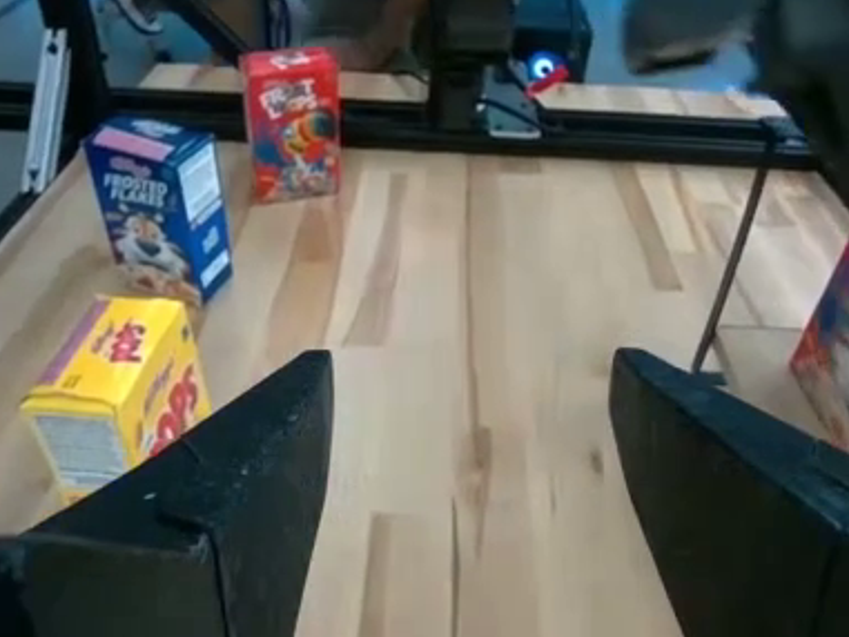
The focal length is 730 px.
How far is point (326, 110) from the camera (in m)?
0.60
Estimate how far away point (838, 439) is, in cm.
37.3
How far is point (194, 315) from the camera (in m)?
0.51
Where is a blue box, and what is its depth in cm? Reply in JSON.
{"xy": [150, 159], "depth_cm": 45.3}
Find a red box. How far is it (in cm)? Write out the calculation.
Pixel: (288, 76)
Opposite edges: (288, 49), (298, 198)
Size in the image = sqrt((298 - 288)^2 + (198 - 49)^2) = 149 px
True size: about 12.7 cm
Distance from the camera = focal length * true size / size in the image = 730 * 12.7 / 149 = 62.2 cm
